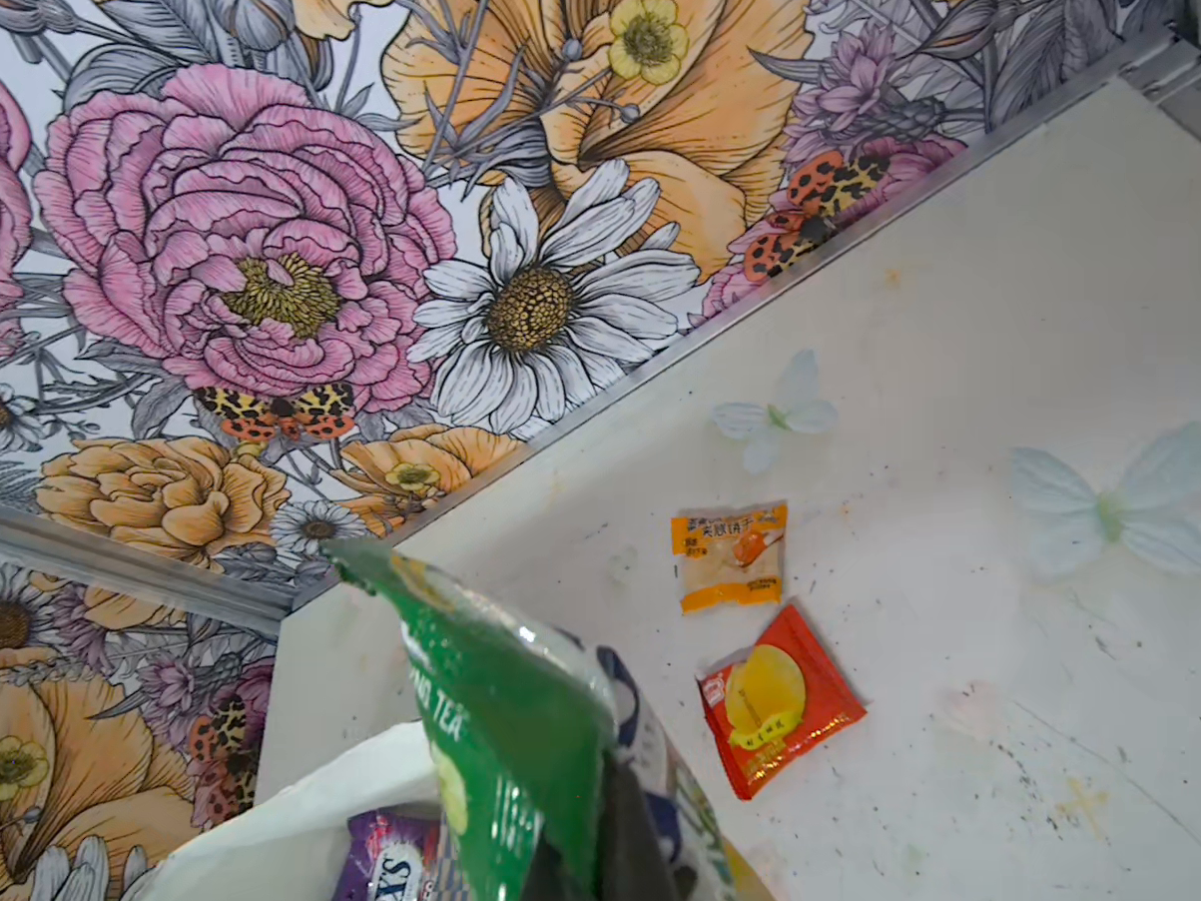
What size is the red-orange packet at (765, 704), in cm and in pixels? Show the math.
True span ≈ 9.8 cm
Edge pixels: (716, 741), (830, 657)
Span in pixels = √((830 - 716)² + (741 - 657)²) = 142 px
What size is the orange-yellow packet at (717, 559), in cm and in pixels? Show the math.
True span ≈ 8.9 cm
Edge pixels: (676, 565), (783, 551)
Span in pixels = √((783 - 676)² + (565 - 551)²) = 108 px
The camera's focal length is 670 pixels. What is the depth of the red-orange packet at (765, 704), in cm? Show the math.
Distance = focal length · true span / span in pixels = 670 · 9.8 / 142 = 46.2 cm
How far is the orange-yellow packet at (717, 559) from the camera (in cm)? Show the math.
Distance = focal length · true span / span in pixels = 670 · 8.9 / 108 = 55.2 cm
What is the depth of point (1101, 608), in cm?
39.0
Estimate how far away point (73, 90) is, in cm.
47.1
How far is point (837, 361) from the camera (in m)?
0.569
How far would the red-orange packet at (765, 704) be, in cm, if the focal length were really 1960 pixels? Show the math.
Distance = focal length · true span / span in pixels = 1960 · 9.8 / 142 = 135.3 cm
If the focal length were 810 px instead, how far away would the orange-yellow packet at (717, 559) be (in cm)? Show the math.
Distance = focal length · true span / span in pixels = 810 · 8.9 / 108 = 66.8 cm
